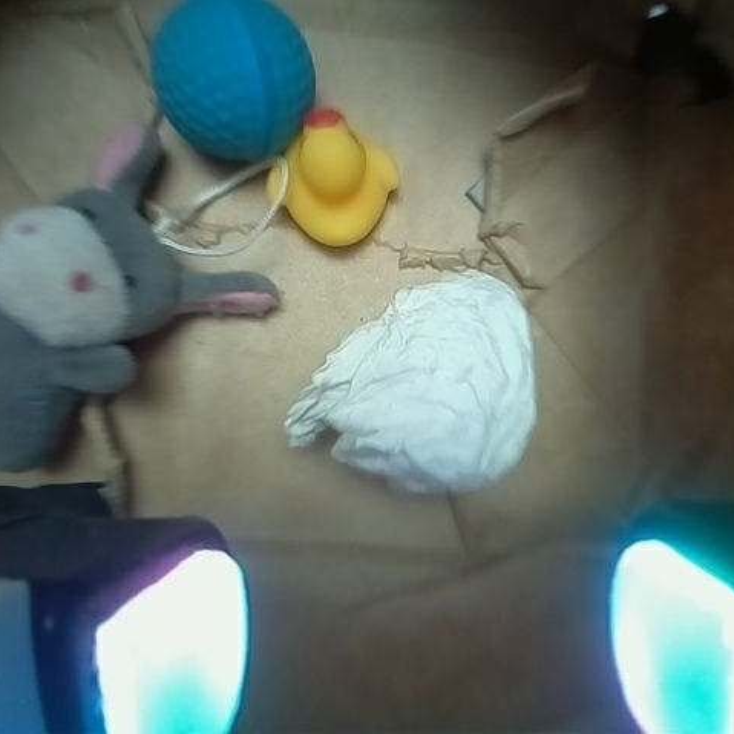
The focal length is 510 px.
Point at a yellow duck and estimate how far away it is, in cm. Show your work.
Pixel: (334, 184)
Opposite edges: (296, 222), (365, 142)
Span in pixels = √((365 - 296)² + (222 - 142)²) = 106 px
Physical span ≈ 2.8 cm
Distance from the camera = focal length · physical span / span in pixels = 510 · 2.8 / 106 = 13.5 cm
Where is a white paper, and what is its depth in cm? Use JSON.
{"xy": [429, 380], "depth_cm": 11.2}
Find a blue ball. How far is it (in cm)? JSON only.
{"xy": [233, 75], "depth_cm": 11.0}
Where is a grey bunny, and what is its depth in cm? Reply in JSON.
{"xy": [49, 311], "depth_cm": 9.9}
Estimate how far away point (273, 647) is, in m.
0.144
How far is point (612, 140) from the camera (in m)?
0.152
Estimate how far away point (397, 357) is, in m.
0.113
